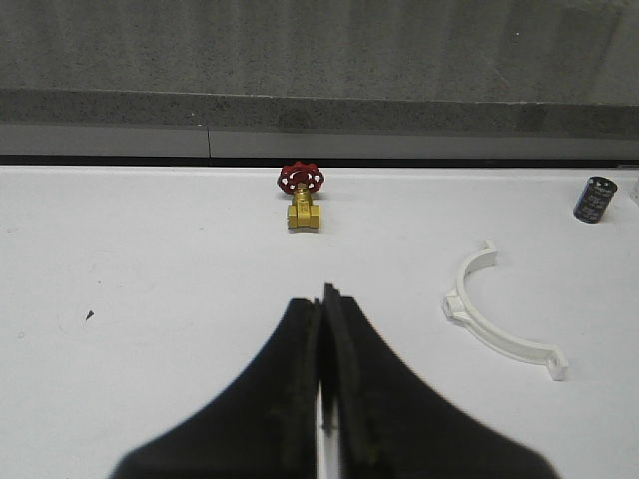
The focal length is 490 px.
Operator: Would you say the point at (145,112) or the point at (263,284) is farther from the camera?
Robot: point at (145,112)
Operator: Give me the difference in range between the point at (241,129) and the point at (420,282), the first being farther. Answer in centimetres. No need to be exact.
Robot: 11
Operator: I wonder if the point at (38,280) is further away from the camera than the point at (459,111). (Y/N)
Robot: N
